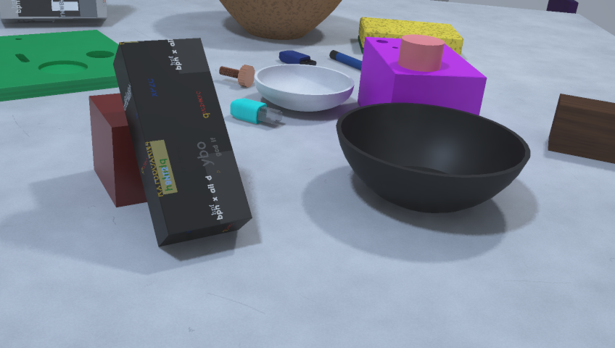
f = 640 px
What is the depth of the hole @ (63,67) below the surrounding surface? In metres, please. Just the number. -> 0.003
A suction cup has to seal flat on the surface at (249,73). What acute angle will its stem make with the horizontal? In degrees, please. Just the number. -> 1
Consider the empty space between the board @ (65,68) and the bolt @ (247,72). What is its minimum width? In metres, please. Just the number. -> 0.053
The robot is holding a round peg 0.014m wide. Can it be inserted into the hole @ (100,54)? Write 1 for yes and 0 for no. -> 1
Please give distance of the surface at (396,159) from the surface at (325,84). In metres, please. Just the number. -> 0.151
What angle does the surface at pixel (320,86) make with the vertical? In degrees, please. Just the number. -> 55
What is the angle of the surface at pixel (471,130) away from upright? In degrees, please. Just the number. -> 24
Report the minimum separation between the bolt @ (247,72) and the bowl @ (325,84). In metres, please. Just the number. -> 0.018
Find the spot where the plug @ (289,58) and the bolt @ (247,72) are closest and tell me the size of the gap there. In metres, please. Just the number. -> 0.073
